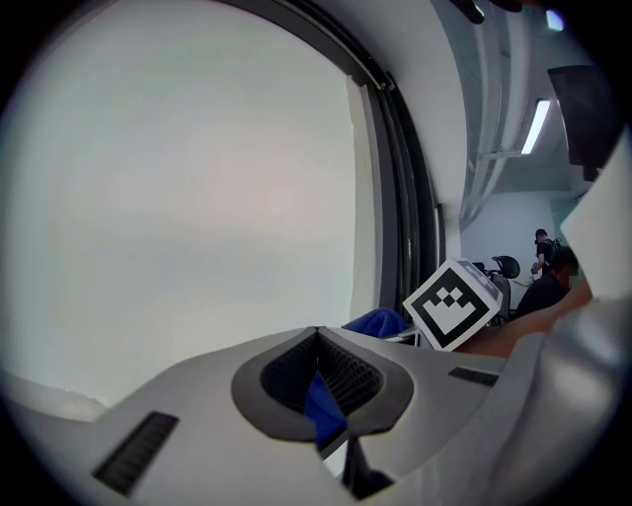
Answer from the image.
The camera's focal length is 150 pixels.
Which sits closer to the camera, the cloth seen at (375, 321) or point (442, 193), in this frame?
cloth seen at (375, 321)
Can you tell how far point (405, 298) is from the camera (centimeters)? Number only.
28.3
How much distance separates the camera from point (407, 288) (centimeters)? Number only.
28.0
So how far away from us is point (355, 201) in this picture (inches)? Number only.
11.4
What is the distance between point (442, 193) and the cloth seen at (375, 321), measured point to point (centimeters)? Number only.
174.7
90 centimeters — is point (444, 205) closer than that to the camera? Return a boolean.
False
